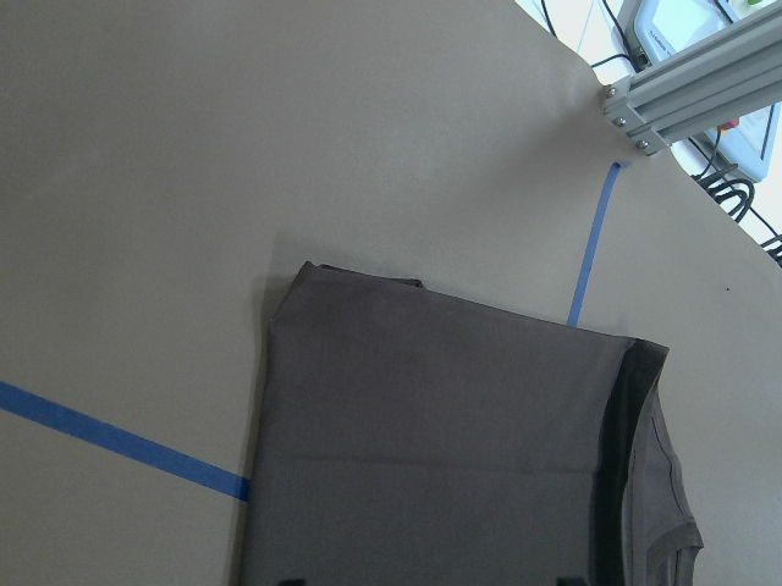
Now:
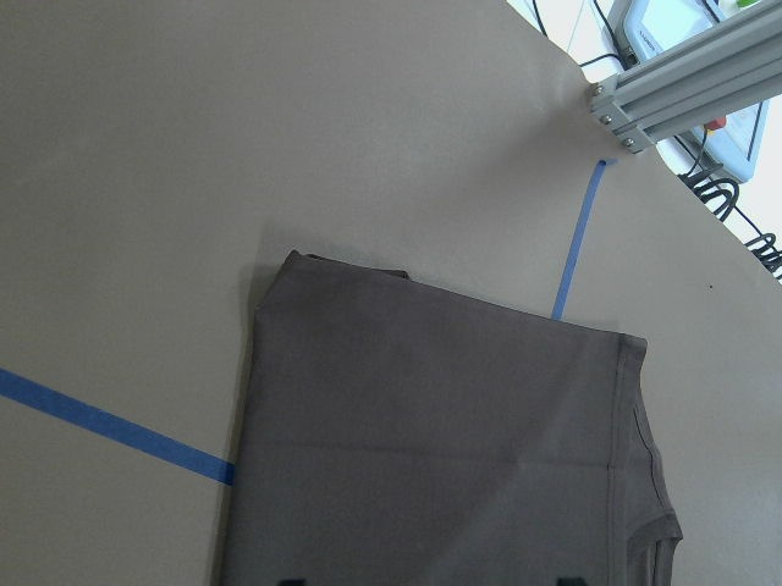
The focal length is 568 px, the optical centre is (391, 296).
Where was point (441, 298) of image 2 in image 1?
[456, 306]
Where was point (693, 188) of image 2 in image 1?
[707, 189]
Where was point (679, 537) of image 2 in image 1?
[700, 546]
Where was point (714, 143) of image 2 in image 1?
[727, 143]
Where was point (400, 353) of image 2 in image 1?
[414, 363]
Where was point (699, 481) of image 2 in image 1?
[719, 488]
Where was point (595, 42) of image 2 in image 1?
[605, 42]
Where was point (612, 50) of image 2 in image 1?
[623, 50]
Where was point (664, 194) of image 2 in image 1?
[678, 196]
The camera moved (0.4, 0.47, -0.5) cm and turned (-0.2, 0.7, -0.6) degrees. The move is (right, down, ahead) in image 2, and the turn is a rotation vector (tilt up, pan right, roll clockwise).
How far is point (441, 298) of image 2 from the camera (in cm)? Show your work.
In image 1: (456, 306)
Lens distortion: small
With the camera's turn undone = (456, 306) rotated by (0.2, -0.7, 0.6) degrees = (449, 305)
Parallax in x = 449 - 441 = 8 px, too small to triangulate
Depth by eye ~ 37.6 cm
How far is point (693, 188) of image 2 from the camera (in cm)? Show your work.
In image 1: (707, 189)
Lens distortion: small
With the camera's turn undone = (707, 189) rotated by (0.2, -0.7, 0.6) degrees = (699, 191)
Parallax in x = 699 - 693 = 6 px, too small to triangulate
Depth by eye ~ 65.8 cm
